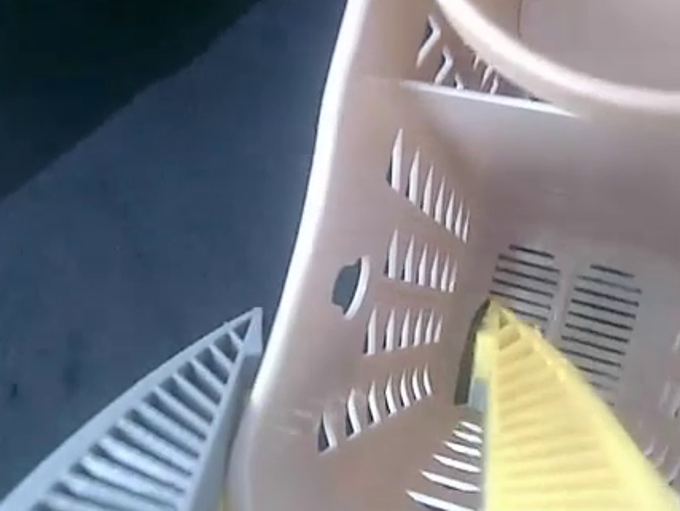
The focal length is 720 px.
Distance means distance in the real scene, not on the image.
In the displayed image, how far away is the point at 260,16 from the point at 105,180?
0.326ft

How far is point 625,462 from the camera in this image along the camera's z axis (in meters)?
0.094

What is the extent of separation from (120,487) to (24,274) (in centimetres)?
27.0

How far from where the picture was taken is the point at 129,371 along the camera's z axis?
30.1cm

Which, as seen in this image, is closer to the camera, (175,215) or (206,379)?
(206,379)

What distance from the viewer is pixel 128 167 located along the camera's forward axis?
31.7 cm

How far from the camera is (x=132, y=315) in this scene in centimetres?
30.4

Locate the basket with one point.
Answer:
(379,201)

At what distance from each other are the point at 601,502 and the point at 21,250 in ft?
1.000

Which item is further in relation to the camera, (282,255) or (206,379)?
(282,255)

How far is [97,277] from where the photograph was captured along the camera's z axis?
31.5cm

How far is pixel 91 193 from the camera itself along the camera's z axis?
0.323 meters

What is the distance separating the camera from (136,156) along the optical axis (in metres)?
0.316

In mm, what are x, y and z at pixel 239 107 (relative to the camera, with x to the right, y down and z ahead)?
(-42, -62, 299)

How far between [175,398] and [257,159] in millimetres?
194

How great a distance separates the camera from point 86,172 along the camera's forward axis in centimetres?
32.6

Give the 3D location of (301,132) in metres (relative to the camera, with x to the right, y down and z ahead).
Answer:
(-0.015, -0.049, 0.286)
